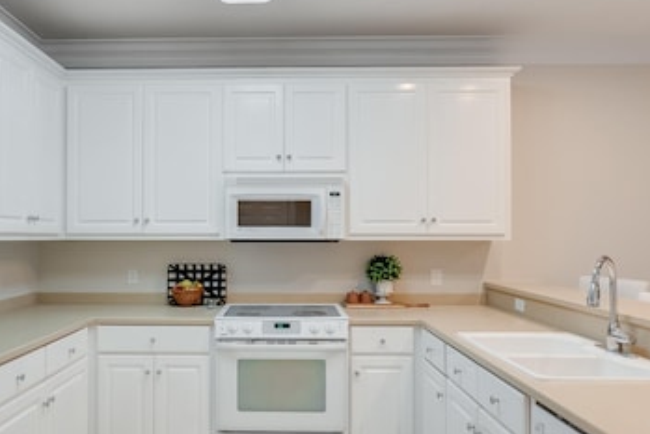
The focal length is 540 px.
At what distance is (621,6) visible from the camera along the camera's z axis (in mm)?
3302

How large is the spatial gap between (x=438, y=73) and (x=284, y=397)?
216 cm

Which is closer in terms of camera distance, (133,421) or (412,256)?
(133,421)

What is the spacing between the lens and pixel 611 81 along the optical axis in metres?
3.97

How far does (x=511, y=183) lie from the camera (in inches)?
148

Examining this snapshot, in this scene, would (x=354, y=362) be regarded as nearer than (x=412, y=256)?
Yes

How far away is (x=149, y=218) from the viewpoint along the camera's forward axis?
10.8 ft

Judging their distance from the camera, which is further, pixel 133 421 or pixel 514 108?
pixel 514 108

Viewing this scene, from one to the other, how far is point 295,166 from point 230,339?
3.70 ft

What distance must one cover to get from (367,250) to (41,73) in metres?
2.32

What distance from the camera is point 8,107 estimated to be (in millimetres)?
2527

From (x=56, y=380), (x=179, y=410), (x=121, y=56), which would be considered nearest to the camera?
(x=56, y=380)

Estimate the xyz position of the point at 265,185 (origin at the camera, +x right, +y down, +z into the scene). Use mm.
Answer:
(-383, -195, 3322)

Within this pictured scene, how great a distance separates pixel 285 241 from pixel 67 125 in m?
1.55

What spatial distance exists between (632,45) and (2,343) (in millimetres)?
4226

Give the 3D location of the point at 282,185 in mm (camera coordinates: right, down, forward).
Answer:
(-279, -195, 3330)

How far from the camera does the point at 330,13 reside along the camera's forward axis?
321cm

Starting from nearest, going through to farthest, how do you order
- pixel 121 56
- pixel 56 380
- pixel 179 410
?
pixel 56 380
pixel 179 410
pixel 121 56

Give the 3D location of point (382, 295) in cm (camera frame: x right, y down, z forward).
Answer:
(37, 52, 365)

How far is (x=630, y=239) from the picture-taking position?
3.98 metres

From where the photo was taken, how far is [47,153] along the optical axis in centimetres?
299

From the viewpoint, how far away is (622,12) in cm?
338

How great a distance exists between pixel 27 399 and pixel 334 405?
63.3 inches
